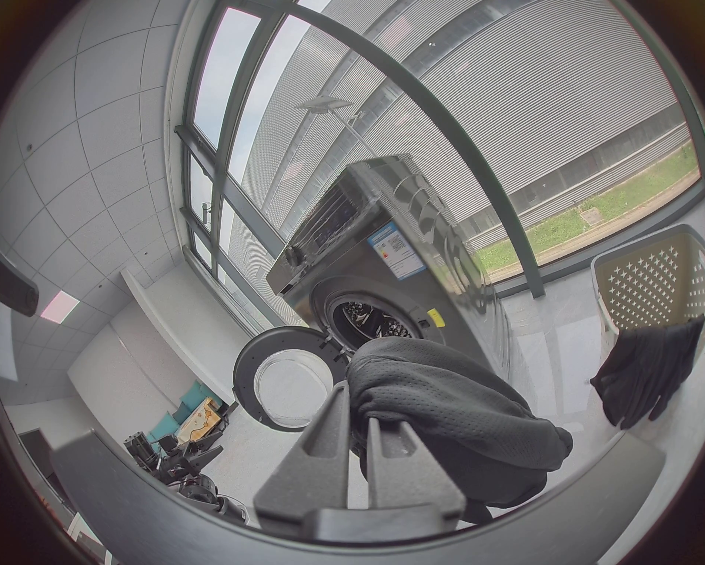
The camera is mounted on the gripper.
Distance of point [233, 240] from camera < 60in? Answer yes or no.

no

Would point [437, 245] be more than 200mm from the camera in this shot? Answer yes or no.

yes

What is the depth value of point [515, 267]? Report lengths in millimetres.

The camera is 809mm from point [515, 267].

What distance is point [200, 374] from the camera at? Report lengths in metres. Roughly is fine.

The depth is 2.36m.

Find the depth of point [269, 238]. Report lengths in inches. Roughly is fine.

Approximately 62in.

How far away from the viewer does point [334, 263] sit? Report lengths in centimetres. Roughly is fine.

It's about 46cm away.

